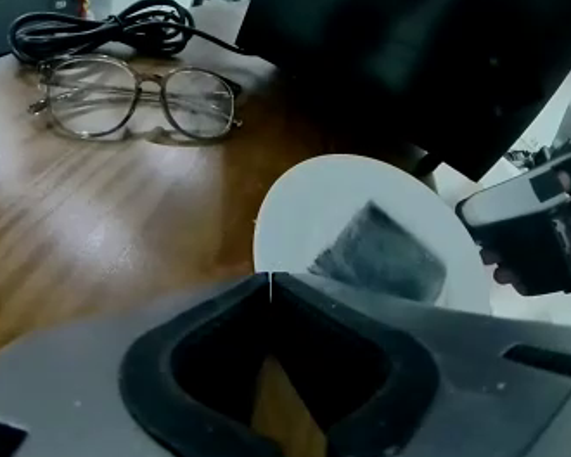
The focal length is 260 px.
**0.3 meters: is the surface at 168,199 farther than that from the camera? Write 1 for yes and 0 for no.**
0

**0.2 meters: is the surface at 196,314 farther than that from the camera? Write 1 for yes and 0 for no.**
0

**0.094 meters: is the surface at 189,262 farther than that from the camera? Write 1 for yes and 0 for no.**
1

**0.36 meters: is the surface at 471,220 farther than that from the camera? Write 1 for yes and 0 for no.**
0

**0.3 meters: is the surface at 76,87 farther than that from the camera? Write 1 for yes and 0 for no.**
0

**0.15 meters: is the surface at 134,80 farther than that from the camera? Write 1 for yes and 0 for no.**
1

